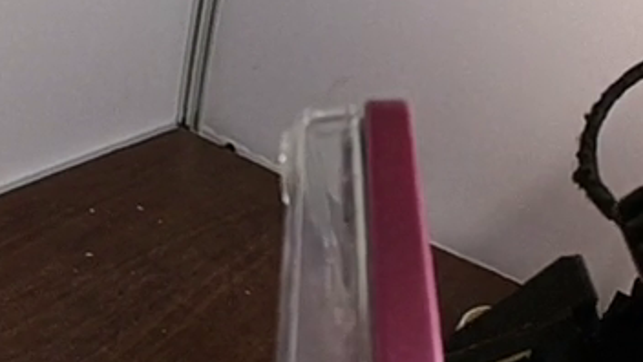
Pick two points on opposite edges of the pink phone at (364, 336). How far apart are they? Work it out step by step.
True size: about 1.7 cm
Opposite edges: (280, 336), (441, 336)
Size in pixels = 441 - 280 = 161 px
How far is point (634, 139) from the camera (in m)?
0.704
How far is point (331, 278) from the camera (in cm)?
6.8
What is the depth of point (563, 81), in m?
0.725
